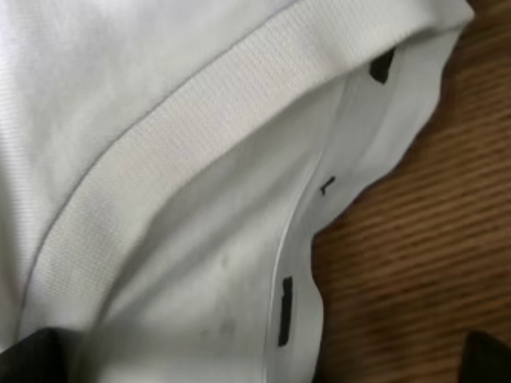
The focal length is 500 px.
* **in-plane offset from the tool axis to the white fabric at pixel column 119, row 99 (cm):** left 2.6 / up 4.5
